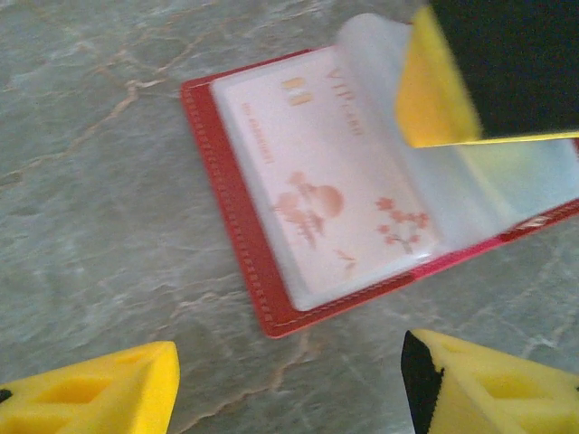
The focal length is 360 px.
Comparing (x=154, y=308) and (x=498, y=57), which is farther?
(x=154, y=308)

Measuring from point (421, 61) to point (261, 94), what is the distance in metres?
0.066

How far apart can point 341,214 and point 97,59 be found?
0.390ft

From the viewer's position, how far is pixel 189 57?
15.0cm

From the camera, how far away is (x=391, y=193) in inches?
5.19

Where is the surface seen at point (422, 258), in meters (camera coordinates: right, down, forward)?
(0.049, 0.014, 0.127)

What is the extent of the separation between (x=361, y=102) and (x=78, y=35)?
12.1cm

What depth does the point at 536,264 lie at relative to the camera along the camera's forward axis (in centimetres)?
14.2

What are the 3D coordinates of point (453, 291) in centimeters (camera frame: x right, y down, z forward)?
(6.5, 2.8, 13.7)

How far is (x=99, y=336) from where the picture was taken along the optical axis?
12.2cm

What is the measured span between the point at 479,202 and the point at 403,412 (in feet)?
0.272

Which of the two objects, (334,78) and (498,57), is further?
(334,78)

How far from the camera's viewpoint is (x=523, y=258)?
0.142 m

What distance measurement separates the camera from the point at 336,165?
13.3 centimetres

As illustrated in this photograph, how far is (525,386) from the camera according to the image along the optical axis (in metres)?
0.068

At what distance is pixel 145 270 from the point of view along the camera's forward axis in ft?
0.422

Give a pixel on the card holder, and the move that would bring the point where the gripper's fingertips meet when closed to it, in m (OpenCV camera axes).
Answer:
(240,235), offset (-0.017, -0.028, 0.035)

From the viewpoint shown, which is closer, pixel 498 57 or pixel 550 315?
pixel 498 57
